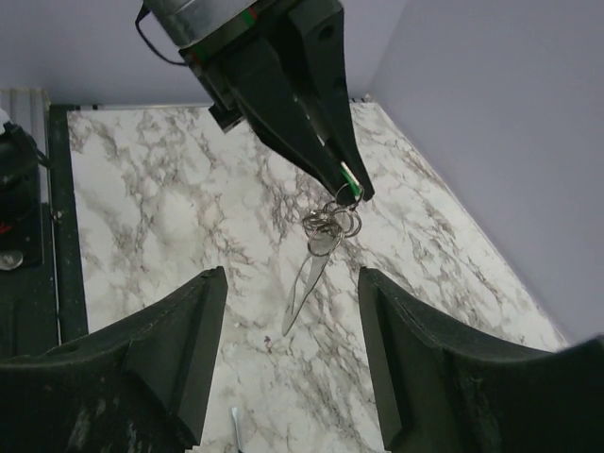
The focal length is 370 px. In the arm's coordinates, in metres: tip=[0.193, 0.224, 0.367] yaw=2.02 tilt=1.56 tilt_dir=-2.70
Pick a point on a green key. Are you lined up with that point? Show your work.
Green key: pixel (349, 178)
Spot straight below the gripper: (219, 443)
Gap right in the image ≈ 0.037 m
Gap up in the image ≈ 0.079 m
Image right, in the arm's axes = (cos(yaw), sin(yaw)) = (cos(2.02), sin(2.02)) = (-0.434, 0.901)
Image up, in the arm's axes = (-sin(yaw), cos(yaw)) = (-0.901, -0.434)
Move = gap right × image right + gap up × image up = 0.037 × (-0.434, 0.901) + 0.079 × (-0.901, -0.434) = (-0.087, -0.001) m
Target = tip + move = (0.193, 0.224) + (-0.087, -0.001) = (0.106, 0.223) m
Length of the move = √((-0.087)² + (-0.001)²) = 0.087 m
Lined up (within 0.02 m)? 0.087 ≥ 0.02, so no
